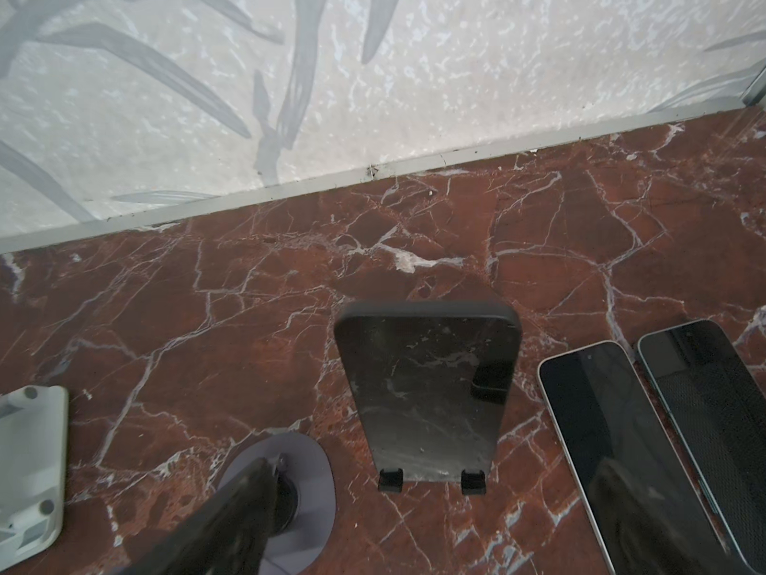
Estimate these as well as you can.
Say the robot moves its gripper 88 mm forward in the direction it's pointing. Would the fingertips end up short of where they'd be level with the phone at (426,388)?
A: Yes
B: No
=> B
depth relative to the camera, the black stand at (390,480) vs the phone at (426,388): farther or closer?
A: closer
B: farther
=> B
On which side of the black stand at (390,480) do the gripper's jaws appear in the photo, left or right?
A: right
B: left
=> A
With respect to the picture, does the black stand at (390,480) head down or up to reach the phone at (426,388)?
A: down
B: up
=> B
